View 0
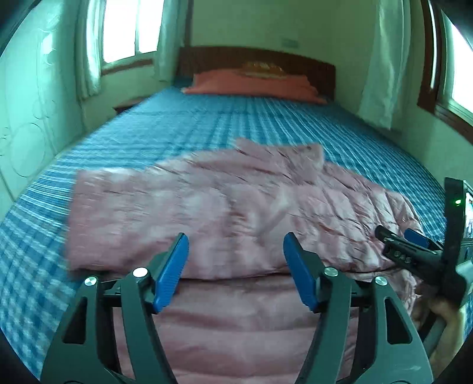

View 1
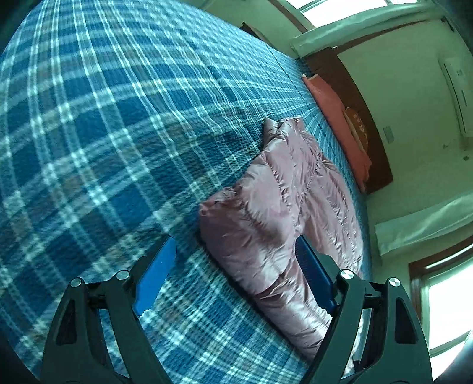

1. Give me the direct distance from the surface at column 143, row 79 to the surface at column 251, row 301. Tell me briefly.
Somewhere around 0.23 m.
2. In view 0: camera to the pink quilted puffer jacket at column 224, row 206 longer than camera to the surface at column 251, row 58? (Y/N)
N.
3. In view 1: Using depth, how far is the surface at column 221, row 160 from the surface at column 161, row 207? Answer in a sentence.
I'd say 0.08 m.
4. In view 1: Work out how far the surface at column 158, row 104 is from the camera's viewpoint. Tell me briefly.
About 0.14 m from the camera.
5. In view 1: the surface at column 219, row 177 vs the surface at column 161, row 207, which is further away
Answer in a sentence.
That would be the surface at column 219, row 177.
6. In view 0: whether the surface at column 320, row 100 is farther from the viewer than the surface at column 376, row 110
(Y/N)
Y.
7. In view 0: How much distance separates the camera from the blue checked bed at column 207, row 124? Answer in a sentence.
It's roughly 0.53 m from the lens.
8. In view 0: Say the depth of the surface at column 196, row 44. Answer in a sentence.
It's roughly 1.22 m from the lens.
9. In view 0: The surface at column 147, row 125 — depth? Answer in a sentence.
That's 0.52 m.
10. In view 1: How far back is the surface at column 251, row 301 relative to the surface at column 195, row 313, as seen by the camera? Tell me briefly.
0.04 m farther.
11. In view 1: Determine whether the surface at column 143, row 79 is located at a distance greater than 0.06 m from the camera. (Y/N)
Y.
